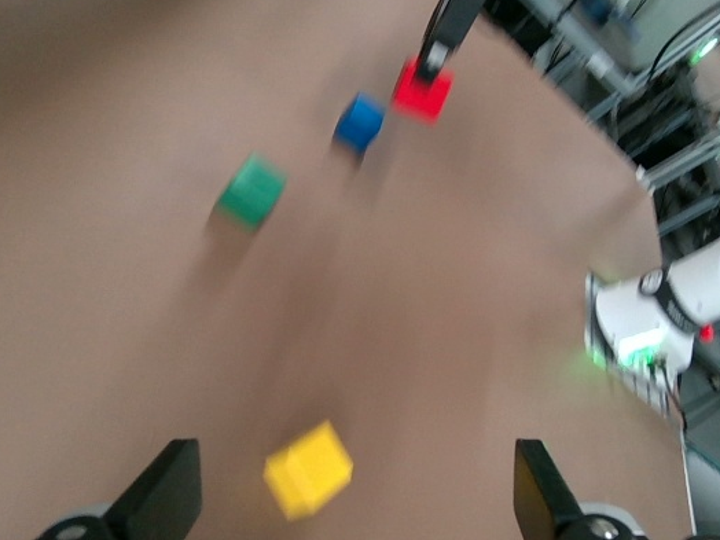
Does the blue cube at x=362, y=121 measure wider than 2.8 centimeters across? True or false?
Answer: true
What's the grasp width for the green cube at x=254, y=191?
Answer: 5.1 centimeters
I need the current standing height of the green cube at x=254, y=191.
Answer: 5.6 centimeters
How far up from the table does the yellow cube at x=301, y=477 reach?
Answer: 5.3 centimeters
